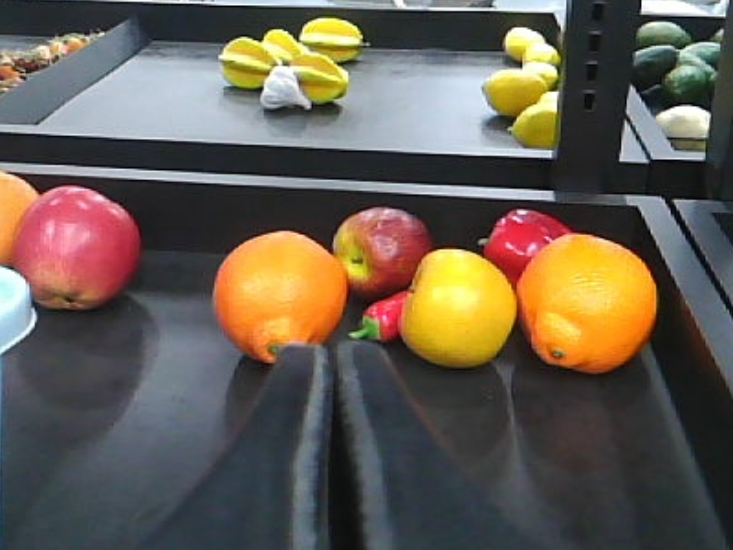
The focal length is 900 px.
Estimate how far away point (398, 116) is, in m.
1.195
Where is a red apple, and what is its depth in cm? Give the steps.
Location: (79, 244)
Opposite edges: (57, 309), (96, 191)
Size in the image = √((96 - 57)² + (309 - 191)²) = 124 px
Physical size ≈ 9.4 cm
Distance = focal length · physical size / size in the image = 900 · 9.4 / 124 = 68.2 cm
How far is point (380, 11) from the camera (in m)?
1.525
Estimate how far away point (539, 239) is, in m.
0.702
